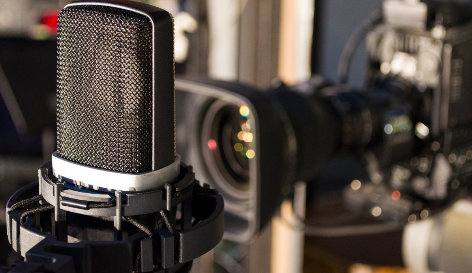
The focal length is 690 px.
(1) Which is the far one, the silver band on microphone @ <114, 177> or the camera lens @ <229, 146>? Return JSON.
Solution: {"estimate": "camera lens"}
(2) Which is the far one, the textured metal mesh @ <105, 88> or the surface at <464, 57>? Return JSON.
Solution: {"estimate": "surface at <464, 57>"}
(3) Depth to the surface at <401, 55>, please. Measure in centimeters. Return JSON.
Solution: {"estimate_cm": 69.1}
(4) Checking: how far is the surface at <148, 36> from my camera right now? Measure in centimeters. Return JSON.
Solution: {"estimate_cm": 28.3}
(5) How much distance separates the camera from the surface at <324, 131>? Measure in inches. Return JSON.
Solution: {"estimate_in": 24.5}
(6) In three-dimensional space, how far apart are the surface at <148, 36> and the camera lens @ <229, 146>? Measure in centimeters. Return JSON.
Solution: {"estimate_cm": 41.0}
